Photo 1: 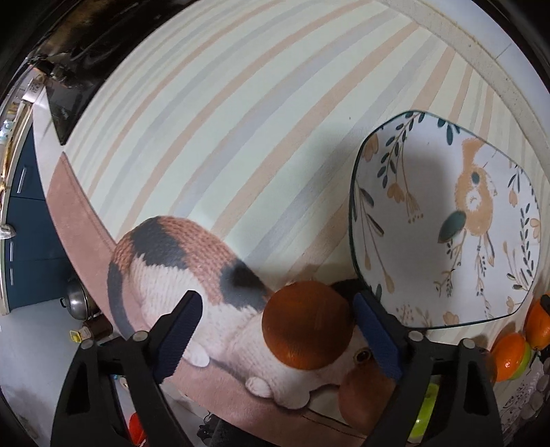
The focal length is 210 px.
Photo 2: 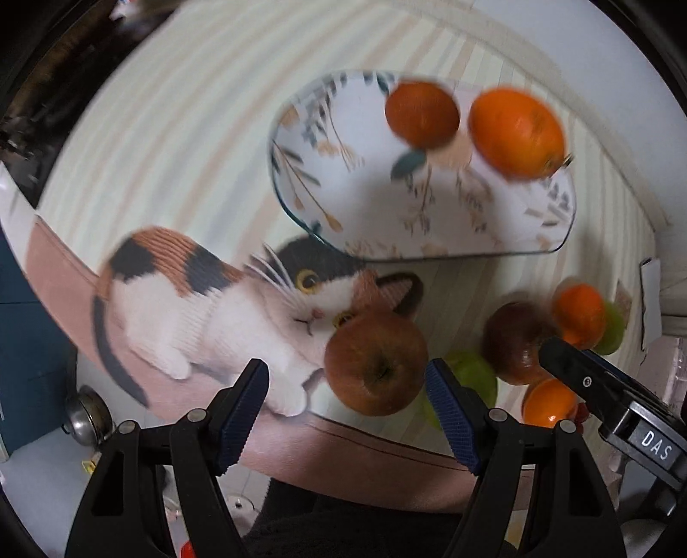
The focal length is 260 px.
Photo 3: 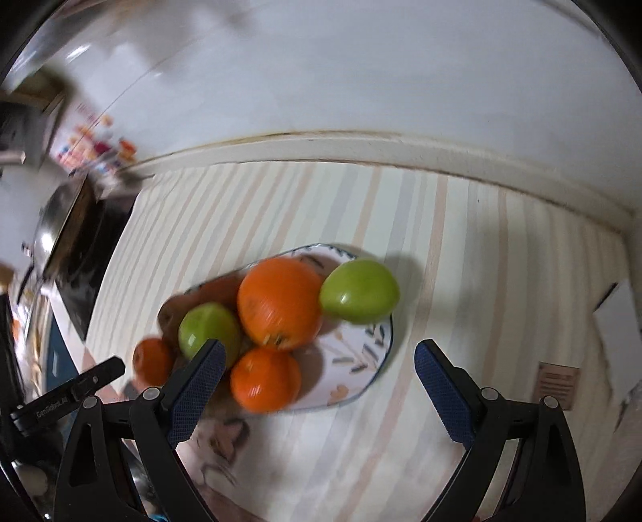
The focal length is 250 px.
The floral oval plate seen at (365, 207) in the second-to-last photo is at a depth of 18cm.
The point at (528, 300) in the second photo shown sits 20cm from the camera.
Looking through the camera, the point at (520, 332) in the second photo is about 16cm away.
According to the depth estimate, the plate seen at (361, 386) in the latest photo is 19cm from the camera.
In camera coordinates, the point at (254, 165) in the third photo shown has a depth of 37cm.
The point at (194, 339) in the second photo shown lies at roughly 18cm from the camera.
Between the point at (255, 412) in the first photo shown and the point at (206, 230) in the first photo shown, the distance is 18cm.
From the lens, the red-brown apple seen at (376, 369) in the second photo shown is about 14cm away.
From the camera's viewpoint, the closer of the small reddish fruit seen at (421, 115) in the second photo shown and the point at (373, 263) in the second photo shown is the small reddish fruit seen at (421, 115) in the second photo shown.
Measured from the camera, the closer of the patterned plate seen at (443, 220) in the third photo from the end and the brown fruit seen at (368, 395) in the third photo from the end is the brown fruit.
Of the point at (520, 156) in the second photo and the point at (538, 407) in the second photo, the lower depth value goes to the point at (520, 156) in the second photo.
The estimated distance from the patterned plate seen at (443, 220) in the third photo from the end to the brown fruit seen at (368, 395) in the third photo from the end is 14cm.
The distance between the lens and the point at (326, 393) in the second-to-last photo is 19cm.
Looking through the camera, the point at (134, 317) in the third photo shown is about 34cm away.
